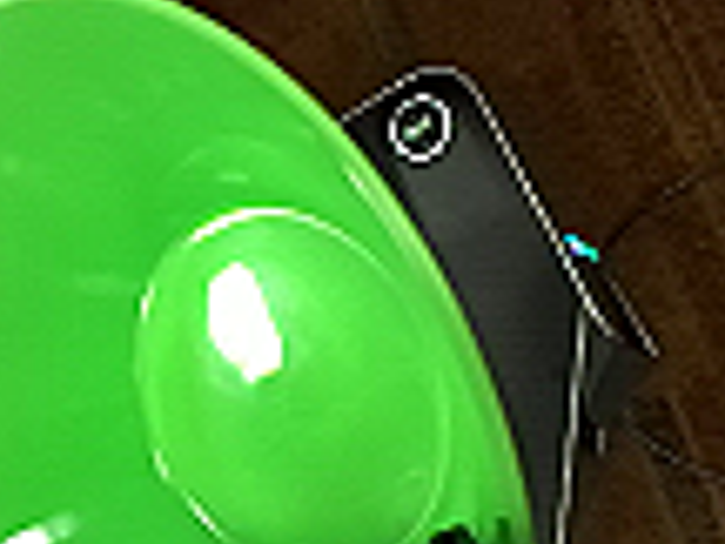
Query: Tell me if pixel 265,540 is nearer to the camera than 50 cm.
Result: yes
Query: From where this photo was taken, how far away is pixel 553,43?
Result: 74.6 cm
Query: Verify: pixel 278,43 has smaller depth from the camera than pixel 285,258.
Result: no
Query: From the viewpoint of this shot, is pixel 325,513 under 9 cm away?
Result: no
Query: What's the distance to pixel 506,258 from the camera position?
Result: 48.1 cm
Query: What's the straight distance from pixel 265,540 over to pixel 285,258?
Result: 8.5 cm
